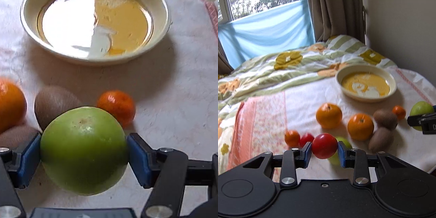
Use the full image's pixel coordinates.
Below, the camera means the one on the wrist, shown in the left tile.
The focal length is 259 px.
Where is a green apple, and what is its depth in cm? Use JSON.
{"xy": [83, 154], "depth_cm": 11.4}
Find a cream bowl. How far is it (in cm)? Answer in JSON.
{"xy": [159, 2], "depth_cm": 34.0}
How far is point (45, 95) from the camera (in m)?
0.241
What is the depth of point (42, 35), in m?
0.332
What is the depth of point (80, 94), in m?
0.287
